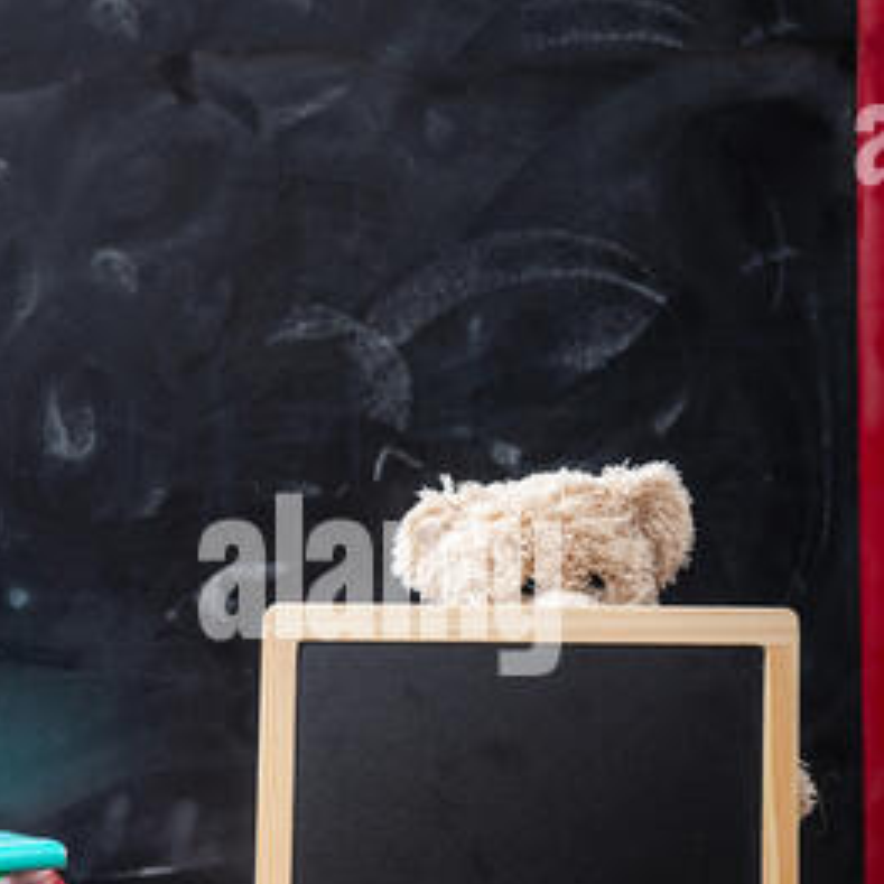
1. Depth check: is the spot at [485, 845] in front of the spot at [418, 371] from the camera's point of view?
A: No
B: Yes
B
2. How far off is the teddy bear seen at [556, 569] from whoever took this picture?
A: 94.2 centimetres
B: 201.9 centimetres
A
3. Quick one: depth of the small chalkboard seen at [526, 815]?
A: 89.3 centimetres
B: 169.3 centimetres
C: 608.3 centimetres
D: 320.9 centimetres
A
4. Quick one: the spot at [764, 112] or the spot at [687, 805], which is farther out from the camera?
A: the spot at [764, 112]
B: the spot at [687, 805]
A
5. dist the spot at [485, 845] to the small chalkboard seen at [526, 815]?
A: 9.7 centimetres
B: 1.2 centimetres
C: 4.8 centimetres
D: 2.4 centimetres
D
